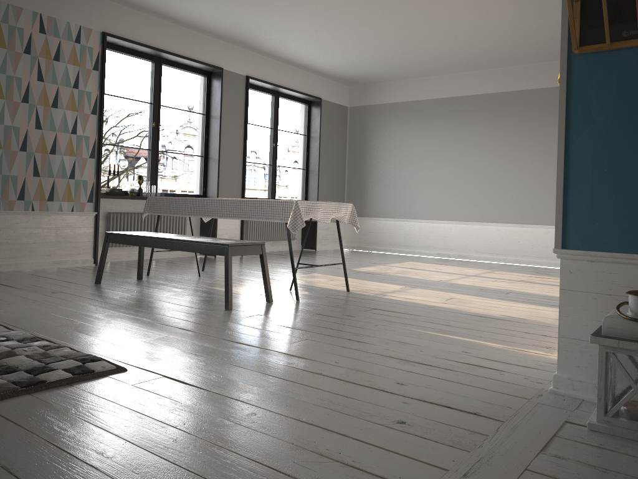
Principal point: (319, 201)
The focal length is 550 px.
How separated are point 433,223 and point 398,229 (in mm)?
656

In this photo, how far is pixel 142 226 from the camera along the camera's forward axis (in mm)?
6897

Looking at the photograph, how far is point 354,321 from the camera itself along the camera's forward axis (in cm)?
359

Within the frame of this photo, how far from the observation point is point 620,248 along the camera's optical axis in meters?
2.17

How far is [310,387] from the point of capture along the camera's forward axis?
2245 millimetres

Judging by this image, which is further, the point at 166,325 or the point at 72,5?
the point at 72,5

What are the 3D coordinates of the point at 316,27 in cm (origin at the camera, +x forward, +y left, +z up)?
(692, 3, 219)

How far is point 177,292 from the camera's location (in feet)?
14.8

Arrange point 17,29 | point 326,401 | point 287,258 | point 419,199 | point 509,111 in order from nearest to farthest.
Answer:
point 326,401
point 17,29
point 287,258
point 509,111
point 419,199

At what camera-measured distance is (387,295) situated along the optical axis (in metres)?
4.74

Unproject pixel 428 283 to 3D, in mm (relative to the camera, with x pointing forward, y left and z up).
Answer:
(5648, -1127, -836)

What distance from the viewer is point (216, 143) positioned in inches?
301

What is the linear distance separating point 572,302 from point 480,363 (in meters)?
0.61

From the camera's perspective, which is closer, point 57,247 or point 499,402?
point 499,402

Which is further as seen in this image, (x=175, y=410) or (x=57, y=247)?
(x=57, y=247)

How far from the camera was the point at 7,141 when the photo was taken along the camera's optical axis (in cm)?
542

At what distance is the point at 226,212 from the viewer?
4.73 m

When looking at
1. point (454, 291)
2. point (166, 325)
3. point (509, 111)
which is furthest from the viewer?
point (509, 111)

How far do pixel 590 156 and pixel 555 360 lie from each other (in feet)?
3.72

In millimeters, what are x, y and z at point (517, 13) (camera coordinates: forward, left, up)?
(6204, -2234, 2118)

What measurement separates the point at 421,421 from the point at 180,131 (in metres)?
45.8

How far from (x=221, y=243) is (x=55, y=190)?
9.31 ft

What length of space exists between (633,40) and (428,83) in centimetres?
727
